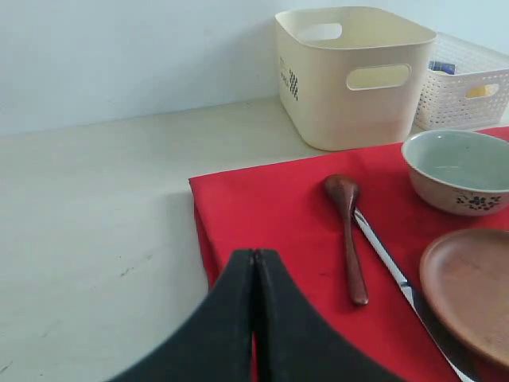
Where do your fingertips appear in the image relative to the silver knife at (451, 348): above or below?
above
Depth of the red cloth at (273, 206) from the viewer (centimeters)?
42.8
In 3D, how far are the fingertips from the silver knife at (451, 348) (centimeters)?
24.2
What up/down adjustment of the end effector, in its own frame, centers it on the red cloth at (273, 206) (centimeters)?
down by 11.2
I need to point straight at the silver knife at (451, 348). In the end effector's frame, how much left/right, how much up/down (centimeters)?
right by 14.3 and down by 14.9
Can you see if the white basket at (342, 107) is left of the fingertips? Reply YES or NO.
NO
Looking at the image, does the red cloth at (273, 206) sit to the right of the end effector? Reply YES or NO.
YES
